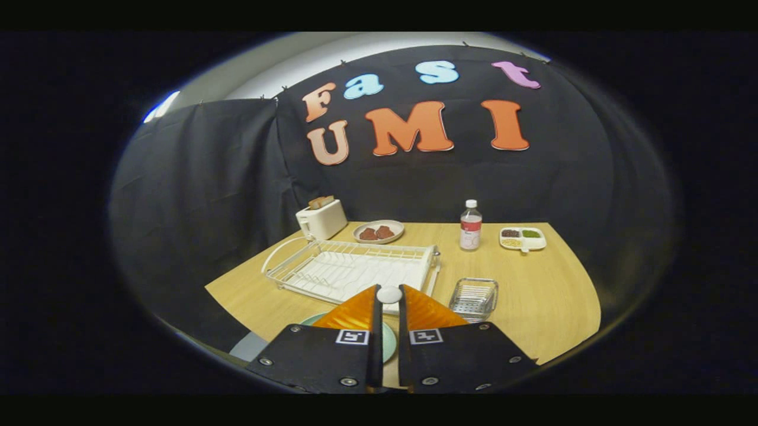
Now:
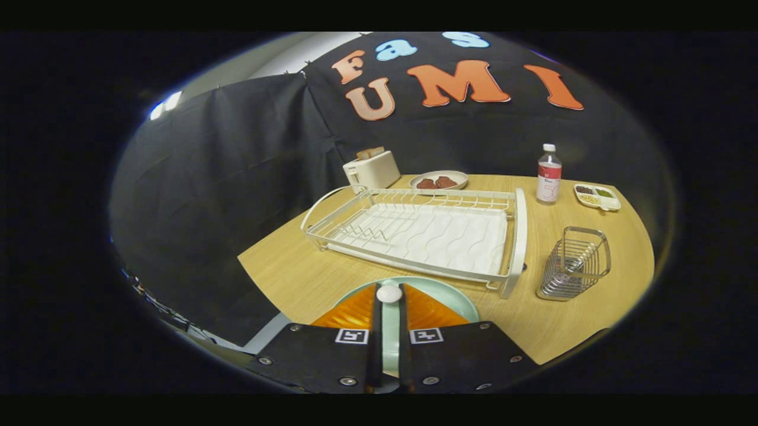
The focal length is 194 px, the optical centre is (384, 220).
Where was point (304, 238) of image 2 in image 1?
[263, 277]
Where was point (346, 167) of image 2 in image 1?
[298, 215]
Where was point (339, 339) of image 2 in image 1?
on the gripper
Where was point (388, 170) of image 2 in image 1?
[336, 220]
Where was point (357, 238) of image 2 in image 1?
[308, 281]
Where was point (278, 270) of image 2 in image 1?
[242, 303]
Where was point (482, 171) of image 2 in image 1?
[420, 219]
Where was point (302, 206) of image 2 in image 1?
[259, 247]
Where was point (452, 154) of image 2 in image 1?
[394, 204]
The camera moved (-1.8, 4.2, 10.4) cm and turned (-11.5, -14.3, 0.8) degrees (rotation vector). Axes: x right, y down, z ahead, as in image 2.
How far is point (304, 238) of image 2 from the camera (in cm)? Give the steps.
In image 1: (263, 277)
Lens distortion: too large to triangulate
Depth ≈ 55.0 cm
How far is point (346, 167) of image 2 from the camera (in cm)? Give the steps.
In image 1: (298, 215)
Lens distortion: too large to triangulate
Depth ≈ 65.0 cm
